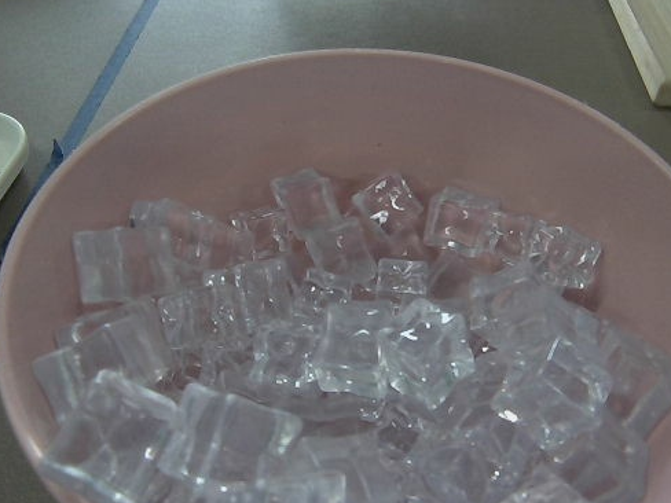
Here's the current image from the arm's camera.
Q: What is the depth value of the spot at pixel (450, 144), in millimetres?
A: 258 mm
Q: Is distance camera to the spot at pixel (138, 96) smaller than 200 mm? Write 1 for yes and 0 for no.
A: 0
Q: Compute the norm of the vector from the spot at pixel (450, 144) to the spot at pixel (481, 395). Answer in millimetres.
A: 111 mm
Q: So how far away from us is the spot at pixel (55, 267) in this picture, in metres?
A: 0.190 m
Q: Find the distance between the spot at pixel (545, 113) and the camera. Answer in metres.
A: 0.233 m
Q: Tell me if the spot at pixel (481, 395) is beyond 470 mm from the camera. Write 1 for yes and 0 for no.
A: 0
